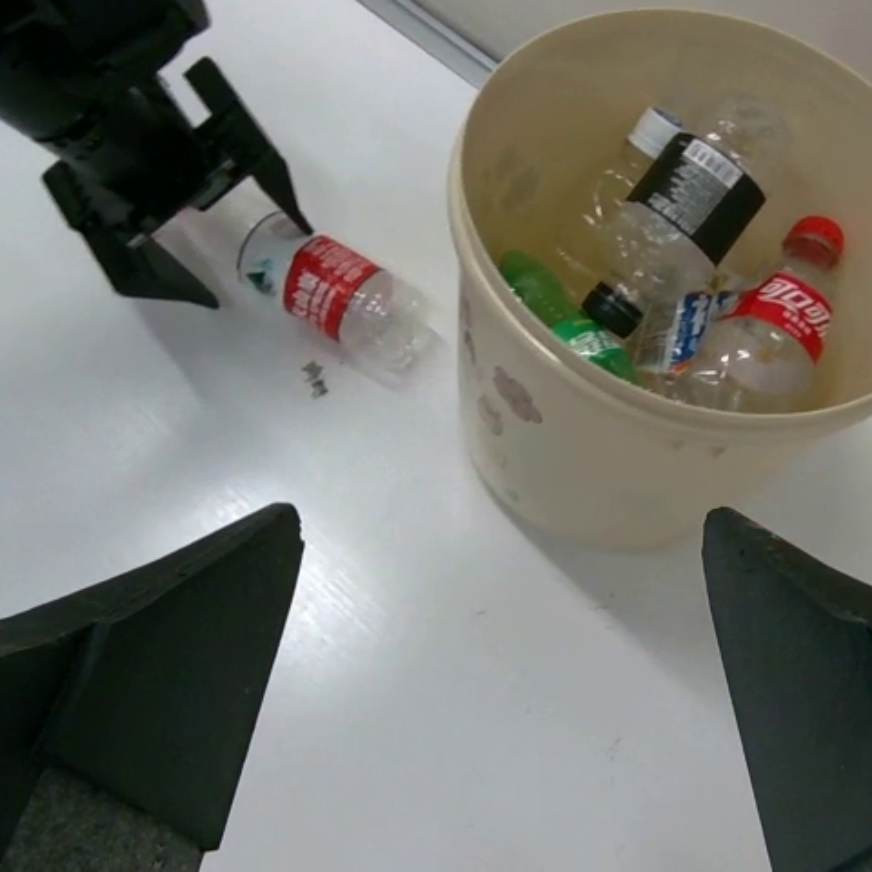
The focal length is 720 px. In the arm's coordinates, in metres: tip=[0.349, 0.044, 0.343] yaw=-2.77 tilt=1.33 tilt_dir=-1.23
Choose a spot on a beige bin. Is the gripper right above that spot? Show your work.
Beige bin: at (609, 464)
Going straight down, the gripper lands at: (444, 691)
Error right in the image ~ 0.066 m
Error up in the image ~ 0.084 m
Image right, in the arm's axes = (cos(yaw), sin(yaw)) = (cos(-2.77), sin(-2.77)) = (-0.932, -0.363)
Image up, in the arm's axes = (-sin(yaw), cos(yaw)) = (0.363, -0.932)
Move = error right * image right + error up * image up = 0.066 * (-0.932, -0.363) + 0.084 * (0.363, -0.932) = (-0.031, -0.102) m
New position = tip + move = (0.349, 0.044) + (-0.031, -0.102) = (0.318, -0.058) m
Distance to move = sqrt((-0.031)**2 + (-0.102)**2) = 0.107 m
Lined up (within 0.02 m)? 0.107 >= 0.02, so no
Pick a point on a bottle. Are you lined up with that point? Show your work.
Bottle: at (758, 355)
Going straight down, the gripper lands at: (444, 691)
Error right in the image ~ 0.139 m
Error up in the image ~ 0.140 m
Image right, in the arm's axes = (cos(yaw), sin(yaw)) = (cos(-2.77), sin(-2.77)) = (-0.932, -0.363)
Image up, in the arm's axes = (-sin(yaw), cos(yaw)) = (0.363, -0.932)
Move = error right * image right + error up * image up = 0.139 * (-0.932, -0.363) + 0.140 * (0.363, -0.932) = (-0.079, -0.181) m
New position = tip + move = (0.349, 0.044) + (-0.079, -0.181) = (0.270, -0.137) m
Distance to move = sqrt((-0.079)**2 + (-0.181)**2) = 0.197 m
Lined up (within 0.02 m)? 0.197 >= 0.02, so no
